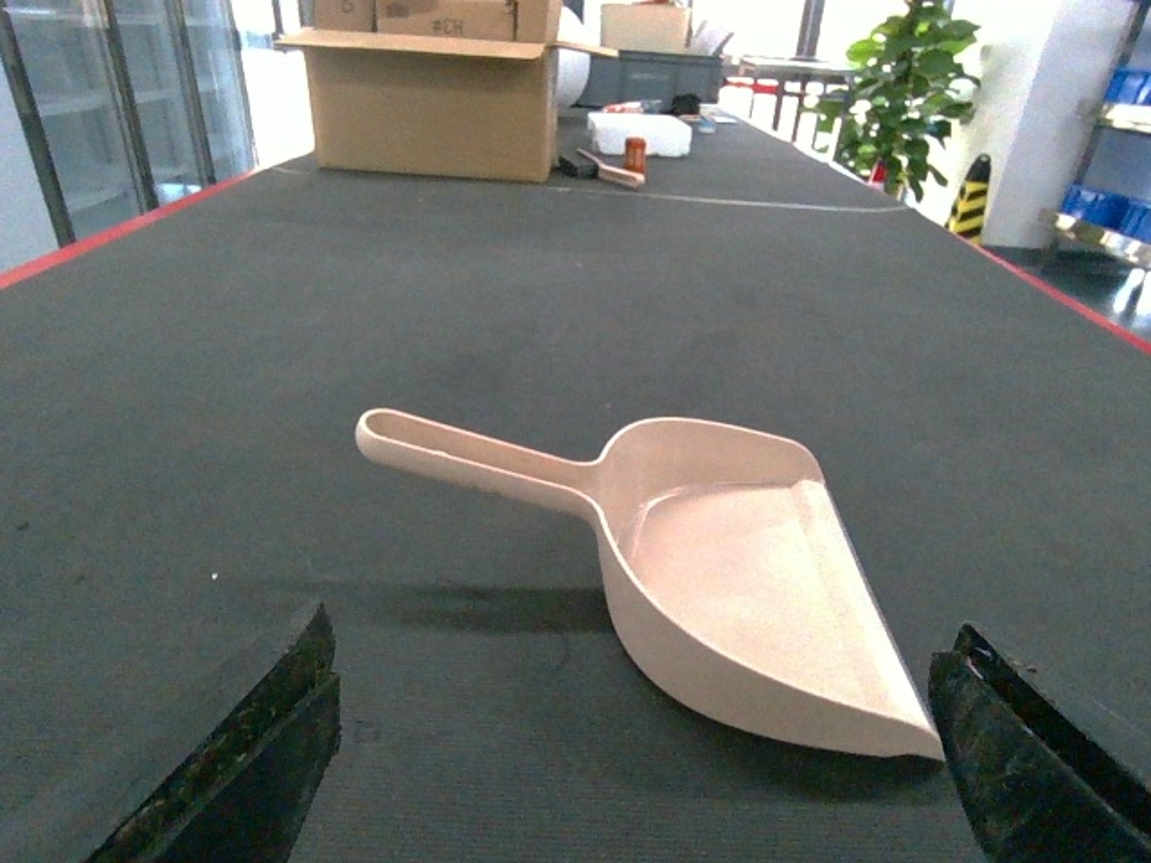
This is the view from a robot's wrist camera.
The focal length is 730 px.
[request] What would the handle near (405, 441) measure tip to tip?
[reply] About 12.2 cm, I think.
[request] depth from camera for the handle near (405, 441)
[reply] 37.2 cm or so.
